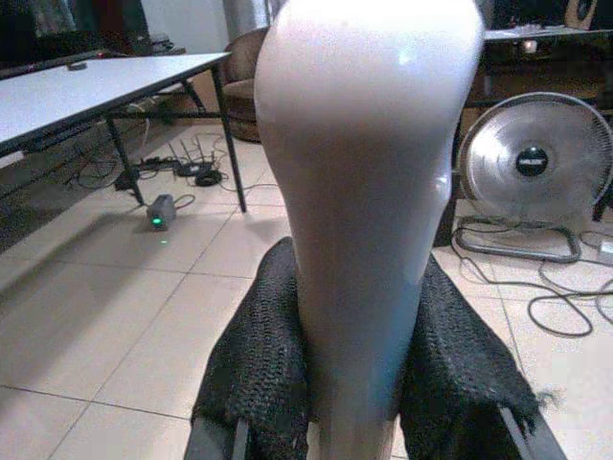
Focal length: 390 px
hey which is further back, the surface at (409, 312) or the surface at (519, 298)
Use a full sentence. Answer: Between the surface at (409, 312) and the surface at (519, 298), the object deeper in the scene is the surface at (519, 298).
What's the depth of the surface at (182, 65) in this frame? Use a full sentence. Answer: The surface at (182, 65) is at a depth of 119.9 centimeters.
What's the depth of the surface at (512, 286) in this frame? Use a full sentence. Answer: From the viewpoint of this photo, the surface at (512, 286) is 112.5 centimeters away.
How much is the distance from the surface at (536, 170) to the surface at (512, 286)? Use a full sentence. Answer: The distance from the surface at (536, 170) to the surface at (512, 286) is 34.6 centimeters.
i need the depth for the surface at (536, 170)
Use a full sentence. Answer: The distance from the camera to the surface at (536, 170) comes out to 113.0 centimeters.
